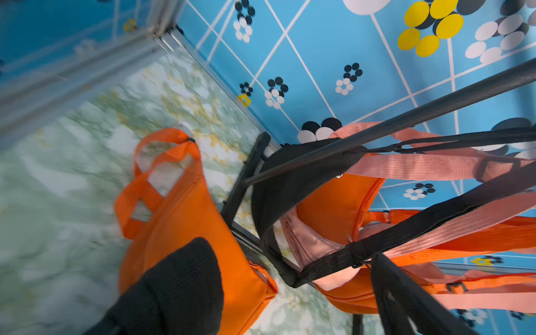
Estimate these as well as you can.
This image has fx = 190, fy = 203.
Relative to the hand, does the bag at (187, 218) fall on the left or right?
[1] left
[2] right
1
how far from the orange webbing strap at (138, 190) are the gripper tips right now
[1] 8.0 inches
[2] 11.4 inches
2
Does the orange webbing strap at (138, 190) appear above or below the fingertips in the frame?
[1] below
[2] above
2
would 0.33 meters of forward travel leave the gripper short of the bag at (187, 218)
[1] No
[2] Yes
1
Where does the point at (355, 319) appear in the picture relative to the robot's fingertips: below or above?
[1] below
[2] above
1
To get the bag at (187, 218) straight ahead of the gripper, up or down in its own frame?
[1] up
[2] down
2
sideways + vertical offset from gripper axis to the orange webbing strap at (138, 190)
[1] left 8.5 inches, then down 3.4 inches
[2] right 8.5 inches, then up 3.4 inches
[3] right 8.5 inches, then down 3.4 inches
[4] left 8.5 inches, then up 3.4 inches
1
